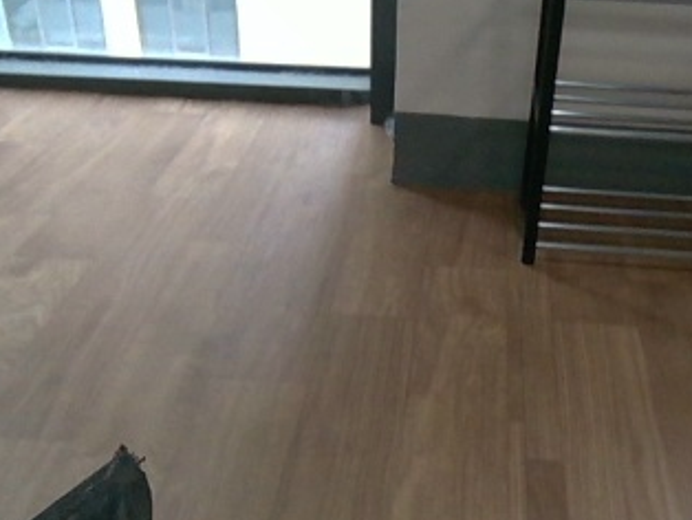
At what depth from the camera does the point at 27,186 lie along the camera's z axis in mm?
1350

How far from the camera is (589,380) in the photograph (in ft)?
2.893

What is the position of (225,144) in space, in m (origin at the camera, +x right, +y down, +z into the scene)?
(-0.190, -0.185, 1.451)

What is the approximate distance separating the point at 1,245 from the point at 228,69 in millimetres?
661

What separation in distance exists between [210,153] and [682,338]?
0.795m

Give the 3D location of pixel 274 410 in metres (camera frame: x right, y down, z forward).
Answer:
(-0.069, 0.149, 0.868)

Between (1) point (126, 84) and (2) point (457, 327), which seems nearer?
(2) point (457, 327)

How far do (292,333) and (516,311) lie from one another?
255mm

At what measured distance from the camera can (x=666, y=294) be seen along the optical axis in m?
1.007

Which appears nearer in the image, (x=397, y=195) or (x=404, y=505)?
(x=404, y=505)

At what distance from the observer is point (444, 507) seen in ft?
2.456

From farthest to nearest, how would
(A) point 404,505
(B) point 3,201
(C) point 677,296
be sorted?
(B) point 3,201
(C) point 677,296
(A) point 404,505

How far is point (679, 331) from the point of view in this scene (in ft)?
3.091

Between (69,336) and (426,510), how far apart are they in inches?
18.58

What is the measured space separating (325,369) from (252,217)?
0.363m

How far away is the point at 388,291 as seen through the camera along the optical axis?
104.3 centimetres

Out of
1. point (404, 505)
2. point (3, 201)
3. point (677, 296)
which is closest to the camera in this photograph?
point (404, 505)

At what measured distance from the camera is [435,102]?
4.024 ft

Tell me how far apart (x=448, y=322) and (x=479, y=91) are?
0.386m

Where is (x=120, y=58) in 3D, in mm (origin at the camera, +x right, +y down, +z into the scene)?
(-439, -394, 1789)

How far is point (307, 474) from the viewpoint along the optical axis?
79.2cm

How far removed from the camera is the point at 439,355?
3.053ft

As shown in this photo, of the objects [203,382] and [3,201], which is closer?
[203,382]
